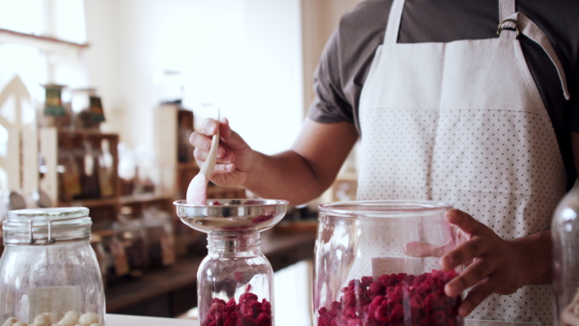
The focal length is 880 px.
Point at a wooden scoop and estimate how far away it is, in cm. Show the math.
Location: (204, 175)
Edges: (194, 203), (219, 111)
Span in pixels = √((219 − 194)² + (203 − 111)²) = 95 px
Real span ≈ 13.0 cm
Distance = focal length × real span / span in pixels = 880 × 13.0 / 95 = 120.4 cm
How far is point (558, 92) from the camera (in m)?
1.473
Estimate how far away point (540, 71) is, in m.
1.476
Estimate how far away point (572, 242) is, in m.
0.968
